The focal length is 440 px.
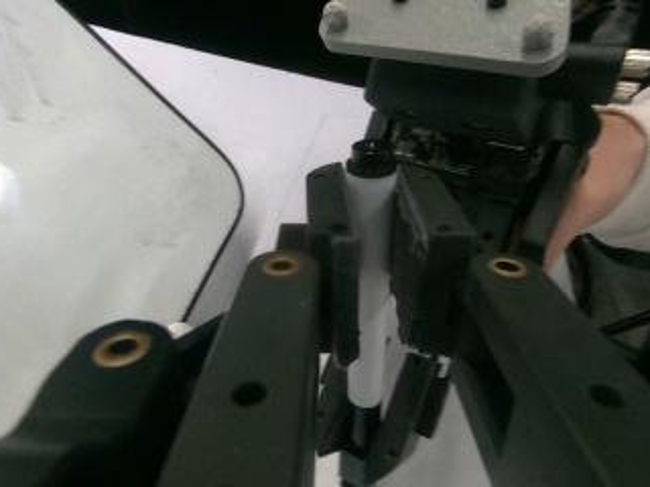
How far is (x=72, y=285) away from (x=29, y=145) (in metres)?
0.06

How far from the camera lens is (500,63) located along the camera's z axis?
92 mm

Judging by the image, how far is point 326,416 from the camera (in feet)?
0.46

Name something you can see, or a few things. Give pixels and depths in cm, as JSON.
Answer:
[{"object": "slim white marker", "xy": [370, 305], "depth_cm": 10.5}]

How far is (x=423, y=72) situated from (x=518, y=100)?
2.7cm

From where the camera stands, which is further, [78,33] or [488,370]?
[78,33]

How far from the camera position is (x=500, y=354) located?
62 millimetres

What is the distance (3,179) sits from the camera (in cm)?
17.0

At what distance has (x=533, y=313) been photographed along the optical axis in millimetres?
62

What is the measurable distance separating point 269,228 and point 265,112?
0.14 metres

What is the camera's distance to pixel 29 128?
0.604 ft

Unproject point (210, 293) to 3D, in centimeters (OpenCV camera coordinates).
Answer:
(-6.5, 2.8, 25.3)

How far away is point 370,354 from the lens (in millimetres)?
119

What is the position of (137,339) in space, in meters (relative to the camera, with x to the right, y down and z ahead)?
(-0.026, 0.014, 0.062)

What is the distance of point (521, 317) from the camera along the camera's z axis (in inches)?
2.42

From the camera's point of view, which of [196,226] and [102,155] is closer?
[102,155]

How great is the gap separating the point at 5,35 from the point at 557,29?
215mm

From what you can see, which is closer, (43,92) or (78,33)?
(43,92)
